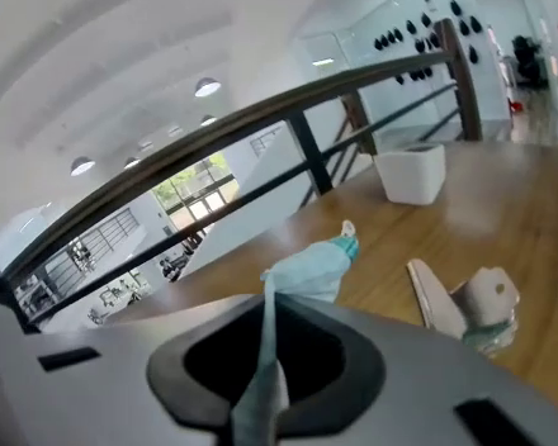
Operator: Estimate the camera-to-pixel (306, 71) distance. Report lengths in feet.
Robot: 8.8
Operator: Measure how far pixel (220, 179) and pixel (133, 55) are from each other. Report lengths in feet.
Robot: 17.6
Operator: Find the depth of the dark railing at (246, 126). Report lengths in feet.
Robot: 1.6
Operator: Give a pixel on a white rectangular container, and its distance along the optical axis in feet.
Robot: (412, 172), 0.8 feet
